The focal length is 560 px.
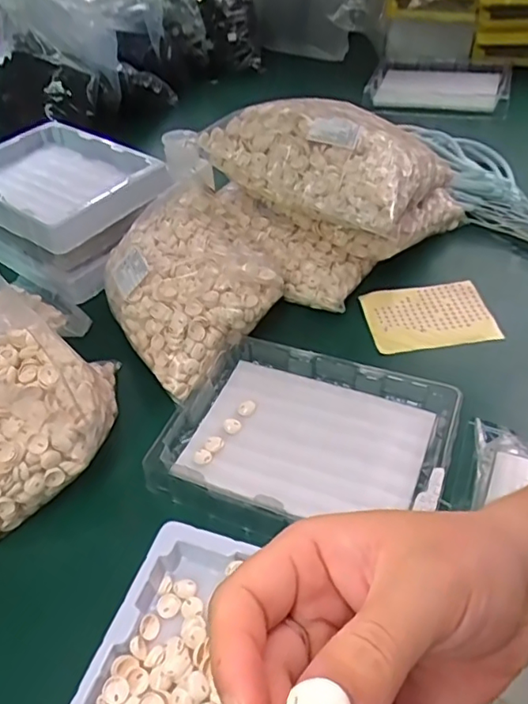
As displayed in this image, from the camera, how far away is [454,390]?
0.48 meters

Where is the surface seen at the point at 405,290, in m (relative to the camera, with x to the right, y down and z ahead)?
(0.153, -0.065, 0.622)

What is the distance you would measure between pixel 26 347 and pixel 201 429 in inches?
6.56

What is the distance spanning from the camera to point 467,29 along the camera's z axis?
3.932ft

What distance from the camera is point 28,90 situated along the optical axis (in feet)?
3.28

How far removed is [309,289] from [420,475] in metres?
0.23

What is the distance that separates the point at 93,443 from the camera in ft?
1.42

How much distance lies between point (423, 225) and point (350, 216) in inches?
4.86

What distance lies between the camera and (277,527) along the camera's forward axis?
40.9 centimetres

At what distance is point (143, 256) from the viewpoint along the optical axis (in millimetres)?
562

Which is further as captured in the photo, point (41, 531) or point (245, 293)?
point (245, 293)

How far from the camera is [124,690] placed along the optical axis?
0.33m

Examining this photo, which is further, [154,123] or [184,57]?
[184,57]

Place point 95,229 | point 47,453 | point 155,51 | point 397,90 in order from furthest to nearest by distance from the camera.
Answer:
point 155,51, point 397,90, point 95,229, point 47,453

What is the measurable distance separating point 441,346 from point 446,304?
66 mm

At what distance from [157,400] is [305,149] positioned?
30.1 cm

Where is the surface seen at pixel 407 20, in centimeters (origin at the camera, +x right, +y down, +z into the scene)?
(29.2, -67.6, 121.3)

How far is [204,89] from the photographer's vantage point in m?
1.24

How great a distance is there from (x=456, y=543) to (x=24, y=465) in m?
0.34

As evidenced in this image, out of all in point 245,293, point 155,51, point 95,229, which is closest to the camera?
point 245,293

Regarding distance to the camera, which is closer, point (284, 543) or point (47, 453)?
point (284, 543)

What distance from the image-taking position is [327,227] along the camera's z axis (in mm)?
619

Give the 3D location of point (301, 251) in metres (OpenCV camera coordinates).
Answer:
(0.040, -0.107, 0.620)
